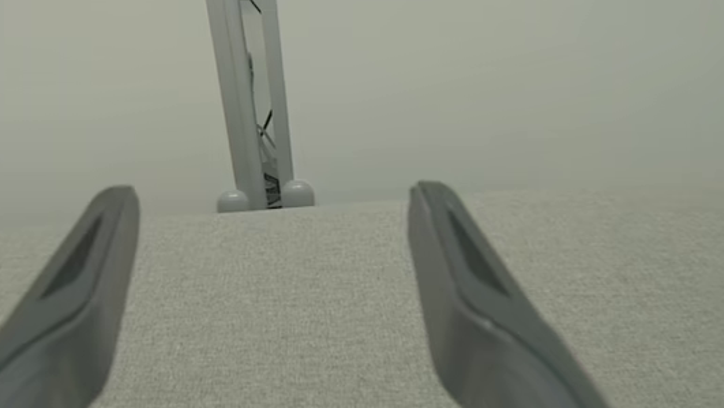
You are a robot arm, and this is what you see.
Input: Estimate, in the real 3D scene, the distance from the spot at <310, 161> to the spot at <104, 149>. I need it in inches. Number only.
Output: 9.5
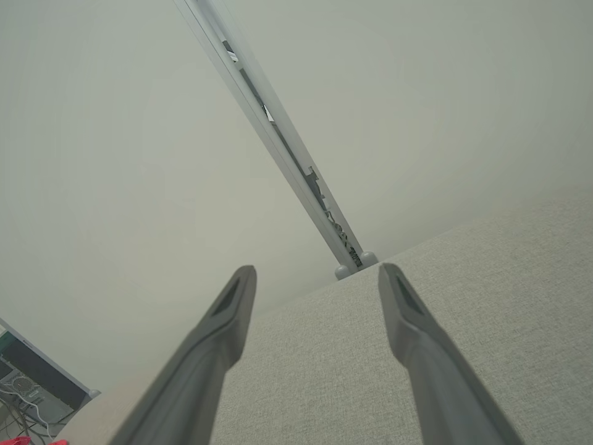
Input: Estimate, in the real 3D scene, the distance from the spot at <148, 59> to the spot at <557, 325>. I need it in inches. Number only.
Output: 30.8
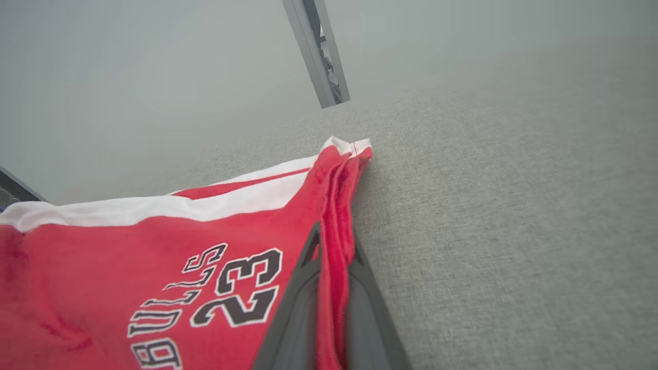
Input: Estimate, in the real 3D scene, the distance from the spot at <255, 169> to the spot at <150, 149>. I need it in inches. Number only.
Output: 24.4
